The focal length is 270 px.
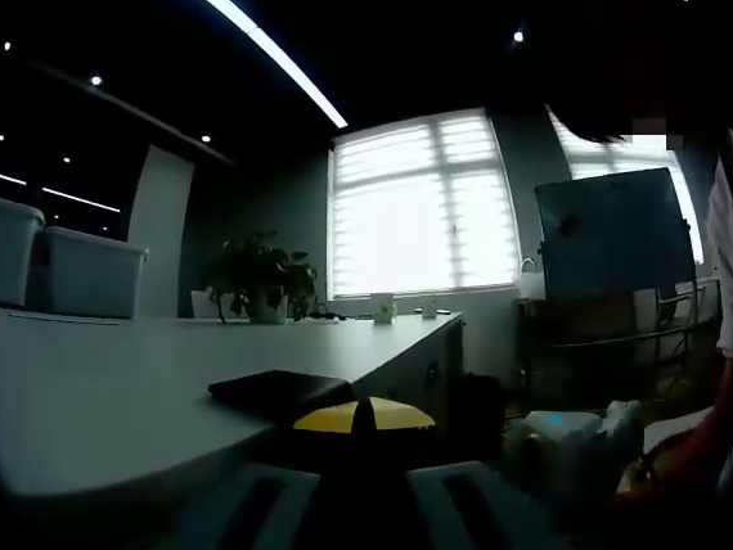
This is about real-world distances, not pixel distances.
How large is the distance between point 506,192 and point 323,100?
181.1 centimetres

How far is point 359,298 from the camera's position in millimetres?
2402

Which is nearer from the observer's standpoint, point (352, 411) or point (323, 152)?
point (352, 411)

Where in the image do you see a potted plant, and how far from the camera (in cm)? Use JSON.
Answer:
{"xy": [260, 276], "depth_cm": 84.3}

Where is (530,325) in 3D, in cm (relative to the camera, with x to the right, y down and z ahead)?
(107.1, 33.6, 152.6)

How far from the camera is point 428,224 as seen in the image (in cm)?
232.2

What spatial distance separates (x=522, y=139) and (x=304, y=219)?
2.380 metres

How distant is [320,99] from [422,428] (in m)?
2.563

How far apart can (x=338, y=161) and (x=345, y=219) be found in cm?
73.9

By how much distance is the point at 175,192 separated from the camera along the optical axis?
2.582m

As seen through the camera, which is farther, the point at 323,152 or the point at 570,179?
the point at 323,152

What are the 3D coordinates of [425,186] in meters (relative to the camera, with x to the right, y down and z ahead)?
(0.543, -0.813, 2.390)

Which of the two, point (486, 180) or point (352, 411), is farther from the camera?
point (486, 180)

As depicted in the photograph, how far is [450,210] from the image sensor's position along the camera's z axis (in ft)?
7.418

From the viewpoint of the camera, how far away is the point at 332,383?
0.121 meters

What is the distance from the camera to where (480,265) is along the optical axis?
208.8 centimetres

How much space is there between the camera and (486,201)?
2140 millimetres

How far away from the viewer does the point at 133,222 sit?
2025mm
